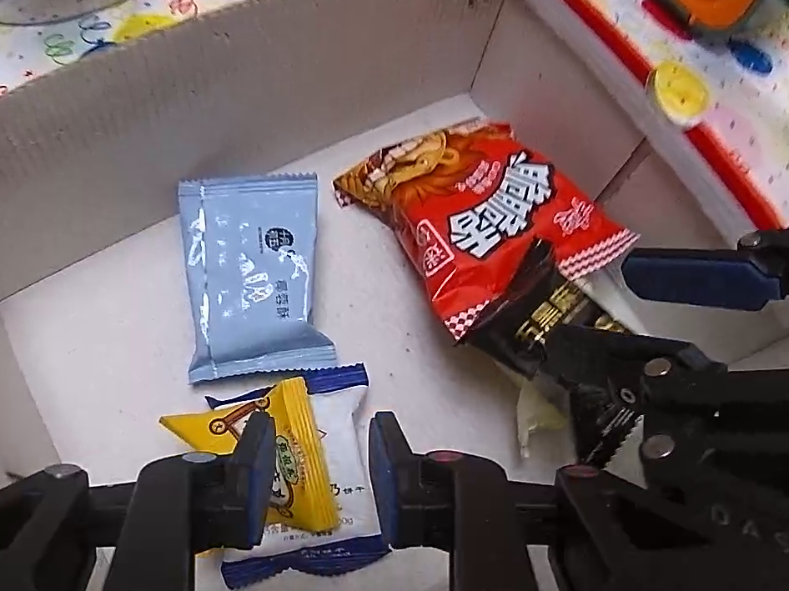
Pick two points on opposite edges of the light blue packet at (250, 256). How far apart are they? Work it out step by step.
True size ≈ 8.5 cm
Edge pixels: (242, 176), (263, 372)
Apparent size = √((263 − 242)² + (372 − 176)²) = 197 px
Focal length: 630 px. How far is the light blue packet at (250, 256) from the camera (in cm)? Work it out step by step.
Distance = focal length × true size / apparent size = 630 × 8.5 / 197 = 27.2 cm
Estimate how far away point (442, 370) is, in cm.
27.3
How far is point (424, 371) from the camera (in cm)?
27.2
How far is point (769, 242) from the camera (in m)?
0.15
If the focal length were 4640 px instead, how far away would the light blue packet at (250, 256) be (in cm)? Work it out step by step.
Distance = focal length × true size / apparent size = 4640 × 8.5 / 197 = 200.2 cm
